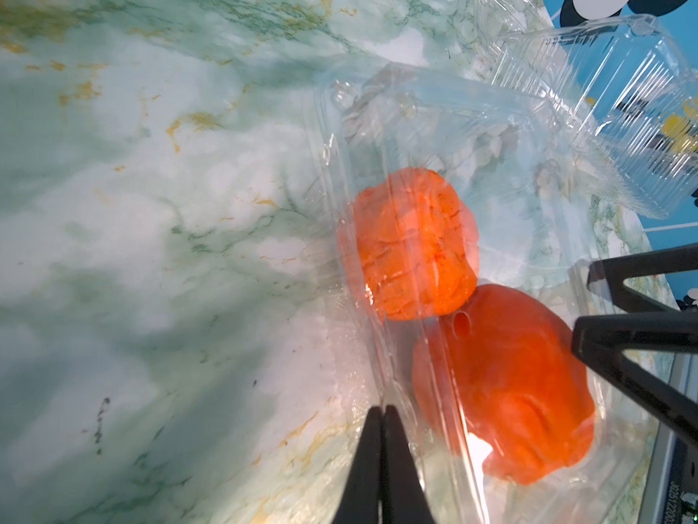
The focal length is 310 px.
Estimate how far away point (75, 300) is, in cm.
10.4
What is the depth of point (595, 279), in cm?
16.5
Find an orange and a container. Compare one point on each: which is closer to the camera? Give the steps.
Orange: pixel (499, 343), depth ≈ 12.6 cm
Container: pixel (642, 115), depth ≈ 43.8 cm
Depths: 12.6 < 43.8
Answer: orange
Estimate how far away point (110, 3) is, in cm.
13.0
